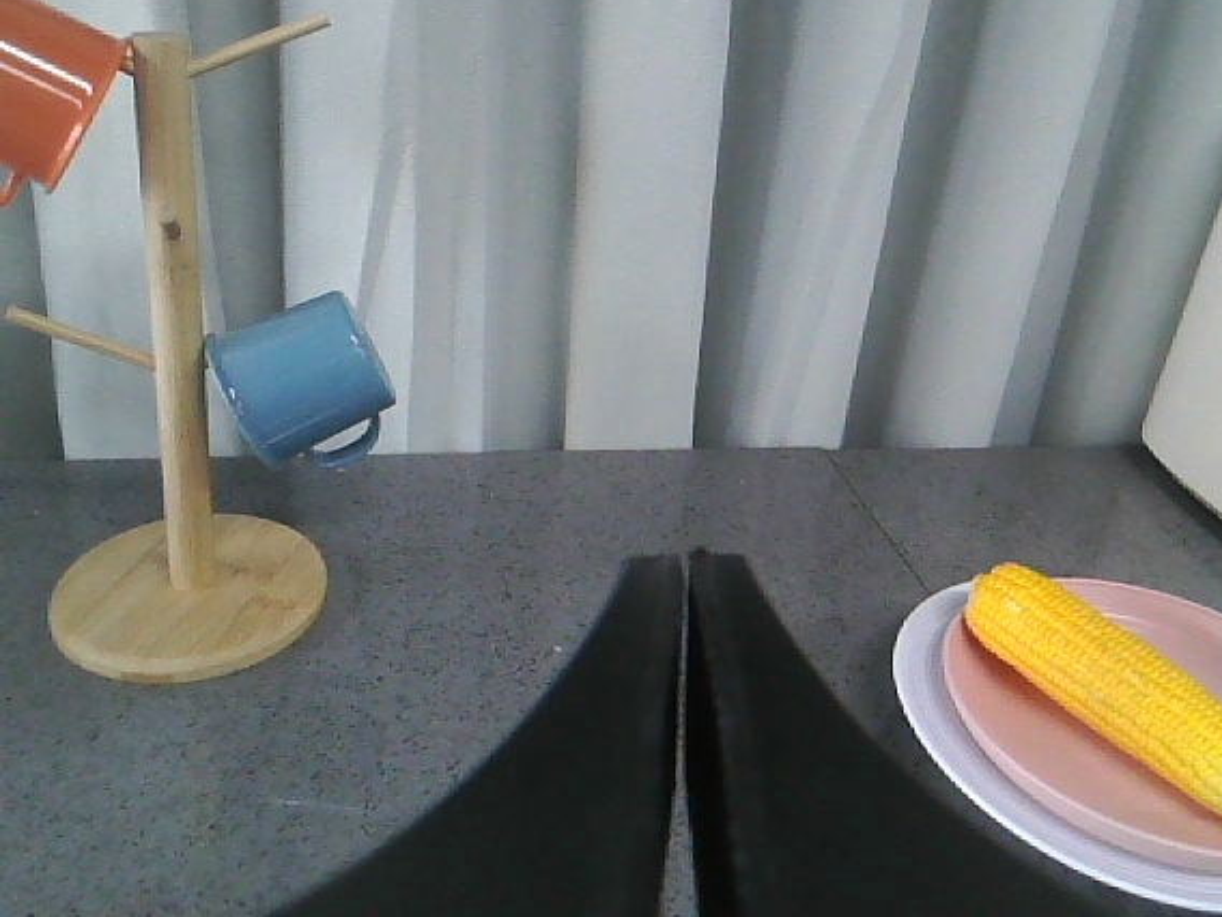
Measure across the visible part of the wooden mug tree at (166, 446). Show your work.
Actual size: about 29.3 cm
Endpoints: (165, 681), (168, 33)
Size in pixels = sqrt((168 - 165)^2 + (681 - 33)^2) = 648 px
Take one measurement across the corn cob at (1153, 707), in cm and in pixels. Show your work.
Actual size: about 4.8 cm
Endpoints: (1123, 750), (1181, 668)
Size in pixels = sqrt((1181 - 1123)^2 + (750 - 668)^2) = 100 px
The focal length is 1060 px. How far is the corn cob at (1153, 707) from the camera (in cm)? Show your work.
Distance from the camera = focal length * actual size / size in pixels = 1060 * 4.8 / 100 = 50.9 cm
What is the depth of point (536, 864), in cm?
6.0
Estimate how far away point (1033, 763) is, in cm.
50.0
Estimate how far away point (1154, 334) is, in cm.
86.8
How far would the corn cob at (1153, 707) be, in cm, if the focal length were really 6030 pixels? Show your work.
Distance from the camera = focal length * actual size / size in pixels = 6030 * 4.8 / 100 = 289.4 cm
